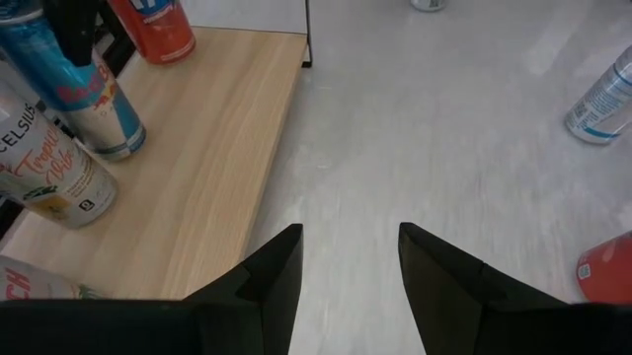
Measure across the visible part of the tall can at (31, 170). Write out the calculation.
Real size ≈ 5.3 cm
Edges: (9, 196), (63, 134)
Size in the image = √((63 − 9)² + (196 − 134)²) = 82 px
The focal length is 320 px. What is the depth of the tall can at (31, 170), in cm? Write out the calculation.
Distance = focal length × real size ÷ size in the image = 320 × 5.3 ÷ 82 = 20.7 cm
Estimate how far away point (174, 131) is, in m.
0.317
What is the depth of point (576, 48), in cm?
42.7
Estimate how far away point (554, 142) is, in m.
0.350
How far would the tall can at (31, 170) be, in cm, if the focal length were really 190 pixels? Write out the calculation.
Distance = focal length × real size ÷ size in the image = 190 × 5.3 ÷ 82 = 12.3 cm
